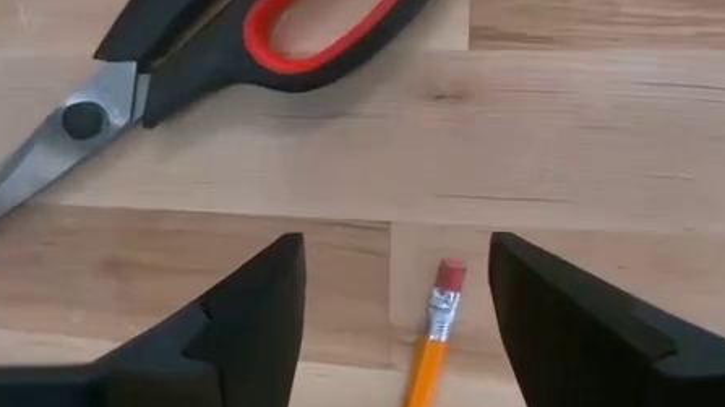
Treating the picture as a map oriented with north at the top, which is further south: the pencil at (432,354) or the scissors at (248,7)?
The pencil
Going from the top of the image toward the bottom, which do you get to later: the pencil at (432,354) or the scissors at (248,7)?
The pencil
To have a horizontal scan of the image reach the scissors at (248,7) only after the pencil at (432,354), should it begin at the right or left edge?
Right
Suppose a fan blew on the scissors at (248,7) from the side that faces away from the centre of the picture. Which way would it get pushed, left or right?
Right
